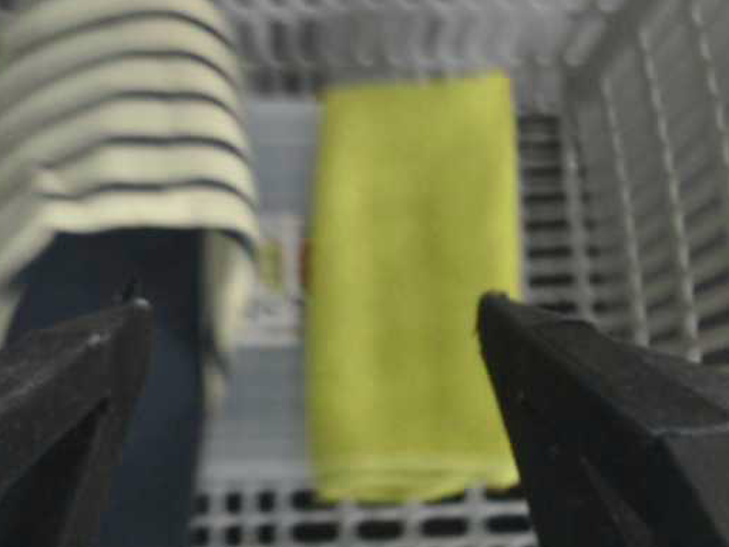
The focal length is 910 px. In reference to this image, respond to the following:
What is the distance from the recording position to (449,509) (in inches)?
15.00

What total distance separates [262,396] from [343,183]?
8.4 cm

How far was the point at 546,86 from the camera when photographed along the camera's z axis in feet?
1.487

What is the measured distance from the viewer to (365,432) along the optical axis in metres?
0.296

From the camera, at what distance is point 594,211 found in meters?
0.431

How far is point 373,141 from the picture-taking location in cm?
34.0

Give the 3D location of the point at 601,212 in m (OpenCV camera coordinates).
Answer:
(0.111, -0.028, 0.427)

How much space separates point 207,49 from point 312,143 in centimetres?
5.5

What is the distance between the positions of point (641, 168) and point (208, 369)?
212 millimetres

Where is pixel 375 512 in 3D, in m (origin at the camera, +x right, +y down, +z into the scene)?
(0.004, 0.100, 0.381)

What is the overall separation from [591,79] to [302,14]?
0.141 meters

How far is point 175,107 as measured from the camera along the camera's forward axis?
1.029 feet

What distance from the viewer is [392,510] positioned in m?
0.382

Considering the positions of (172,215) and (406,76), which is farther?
(406,76)

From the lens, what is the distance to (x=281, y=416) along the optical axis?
12.70 inches

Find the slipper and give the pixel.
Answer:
(110,154)

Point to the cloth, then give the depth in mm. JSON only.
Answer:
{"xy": [415, 268], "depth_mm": 325}

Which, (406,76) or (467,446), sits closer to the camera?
(467,446)
